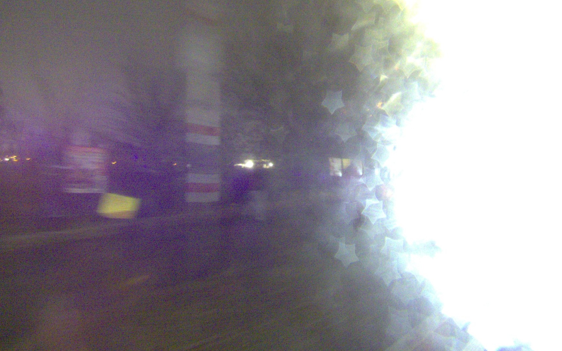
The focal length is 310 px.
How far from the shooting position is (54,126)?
30.0ft

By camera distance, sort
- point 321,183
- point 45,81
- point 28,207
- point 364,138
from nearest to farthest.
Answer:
point 28,207, point 45,81, point 321,183, point 364,138

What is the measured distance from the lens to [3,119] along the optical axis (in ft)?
92.7

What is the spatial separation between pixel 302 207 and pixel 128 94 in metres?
6.51

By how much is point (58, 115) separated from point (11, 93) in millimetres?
1759

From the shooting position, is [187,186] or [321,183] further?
[321,183]

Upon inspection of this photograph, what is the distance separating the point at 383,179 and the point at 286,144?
376 inches

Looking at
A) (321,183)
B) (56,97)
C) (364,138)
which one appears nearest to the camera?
(56,97)

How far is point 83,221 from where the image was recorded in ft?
23.9

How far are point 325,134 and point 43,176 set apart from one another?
11.8 metres

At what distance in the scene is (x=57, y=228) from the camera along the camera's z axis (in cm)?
572

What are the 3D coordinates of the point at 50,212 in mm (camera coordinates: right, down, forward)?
(-5920, 917, 7737)

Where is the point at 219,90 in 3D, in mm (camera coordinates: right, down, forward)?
(-686, -917, 3387)

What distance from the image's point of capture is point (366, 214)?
9.74 meters

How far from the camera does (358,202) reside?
41.4 ft

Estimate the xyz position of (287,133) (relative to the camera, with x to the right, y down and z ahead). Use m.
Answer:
(0.30, -1.82, 13.74)

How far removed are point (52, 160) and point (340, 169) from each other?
37.4 ft

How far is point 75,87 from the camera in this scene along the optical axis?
32.5 feet

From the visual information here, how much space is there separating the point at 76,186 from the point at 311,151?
8401 millimetres

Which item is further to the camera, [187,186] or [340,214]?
[187,186]

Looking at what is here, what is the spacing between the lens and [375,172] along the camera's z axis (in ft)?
61.0

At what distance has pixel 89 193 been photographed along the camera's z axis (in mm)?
9040

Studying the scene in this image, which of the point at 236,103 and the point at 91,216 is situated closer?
the point at 91,216
